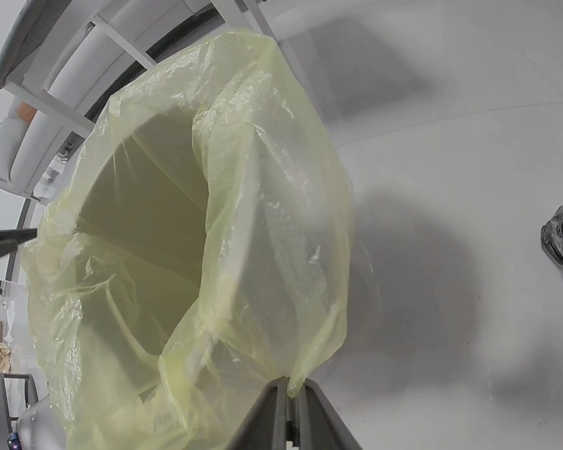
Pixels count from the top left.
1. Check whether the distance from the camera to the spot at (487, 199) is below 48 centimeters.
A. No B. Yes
B
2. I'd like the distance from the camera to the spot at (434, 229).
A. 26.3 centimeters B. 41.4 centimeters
A
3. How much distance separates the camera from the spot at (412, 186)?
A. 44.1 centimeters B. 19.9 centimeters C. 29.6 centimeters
C
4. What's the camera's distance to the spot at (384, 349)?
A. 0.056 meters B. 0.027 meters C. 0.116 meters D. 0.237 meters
D
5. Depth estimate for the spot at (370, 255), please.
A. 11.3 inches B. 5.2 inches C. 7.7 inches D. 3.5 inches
A
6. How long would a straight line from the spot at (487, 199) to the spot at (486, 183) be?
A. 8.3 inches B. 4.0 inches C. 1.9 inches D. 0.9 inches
D
